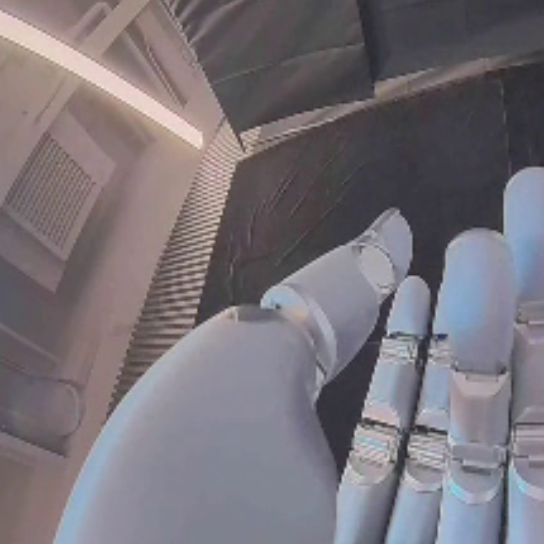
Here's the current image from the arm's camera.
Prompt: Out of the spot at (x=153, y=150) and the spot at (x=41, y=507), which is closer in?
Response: spot at (x=41, y=507)

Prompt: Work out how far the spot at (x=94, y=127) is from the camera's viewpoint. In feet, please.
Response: 6.3

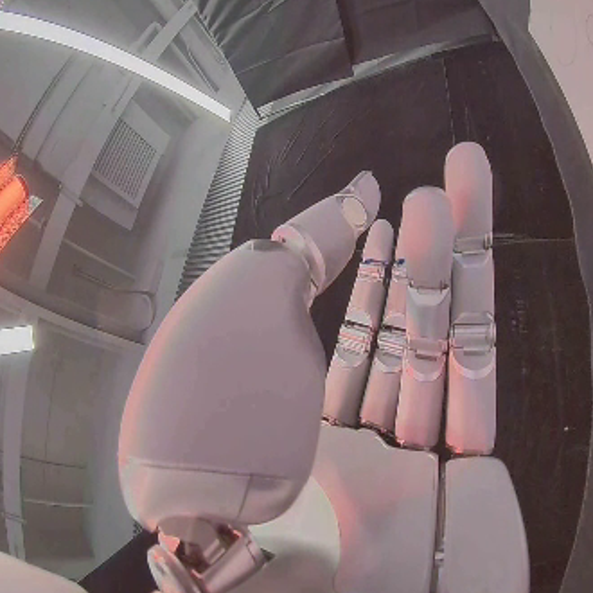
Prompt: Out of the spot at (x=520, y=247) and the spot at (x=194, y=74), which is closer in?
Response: spot at (x=520, y=247)

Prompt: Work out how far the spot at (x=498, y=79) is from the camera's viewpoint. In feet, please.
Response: 1.9

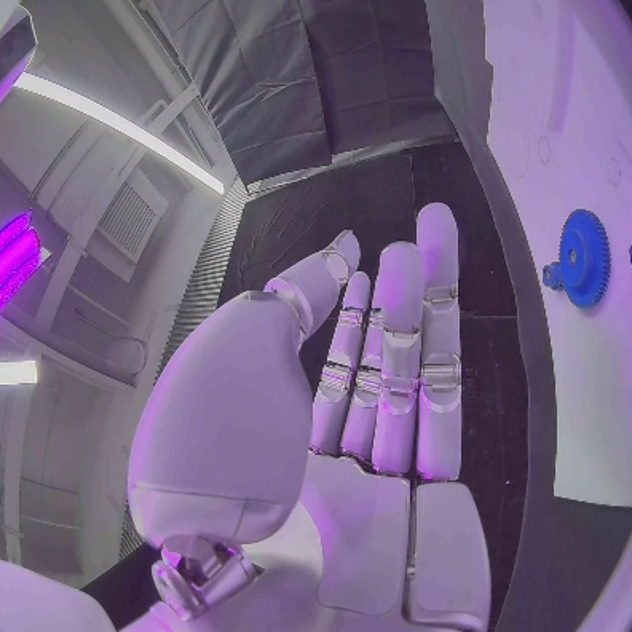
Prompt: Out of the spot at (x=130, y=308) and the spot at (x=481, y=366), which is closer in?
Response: spot at (x=481, y=366)

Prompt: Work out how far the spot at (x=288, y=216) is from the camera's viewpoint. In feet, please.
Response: 3.7

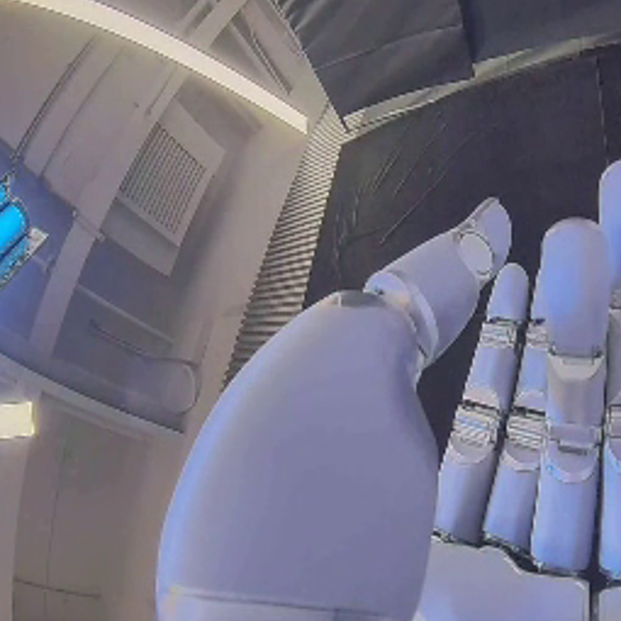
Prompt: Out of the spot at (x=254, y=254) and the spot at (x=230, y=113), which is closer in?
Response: spot at (x=254, y=254)

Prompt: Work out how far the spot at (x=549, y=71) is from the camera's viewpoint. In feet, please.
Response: 2.6

